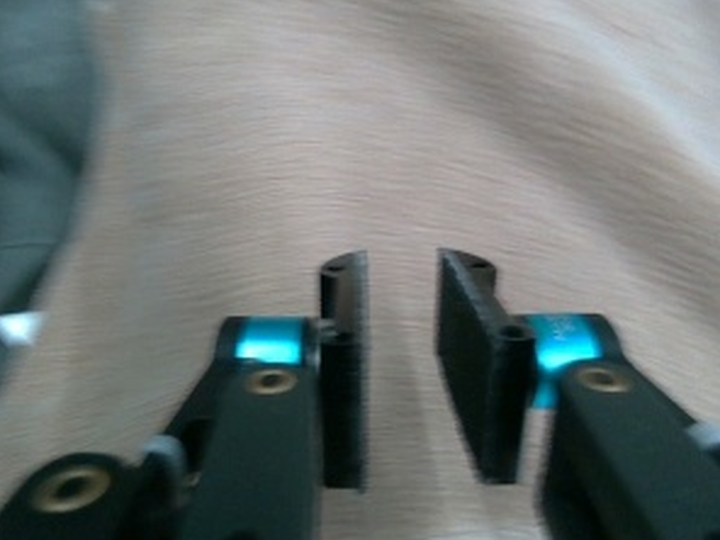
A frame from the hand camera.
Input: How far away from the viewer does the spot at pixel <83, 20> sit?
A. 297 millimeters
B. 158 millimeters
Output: A
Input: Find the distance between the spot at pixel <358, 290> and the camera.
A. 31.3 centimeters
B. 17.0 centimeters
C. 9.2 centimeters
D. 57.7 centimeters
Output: C
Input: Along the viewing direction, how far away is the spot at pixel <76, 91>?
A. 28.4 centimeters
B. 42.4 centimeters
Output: A
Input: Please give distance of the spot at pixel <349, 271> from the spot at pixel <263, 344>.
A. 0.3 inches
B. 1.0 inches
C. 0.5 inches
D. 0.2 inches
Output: B
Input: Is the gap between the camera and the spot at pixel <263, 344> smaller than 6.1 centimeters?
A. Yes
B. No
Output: B
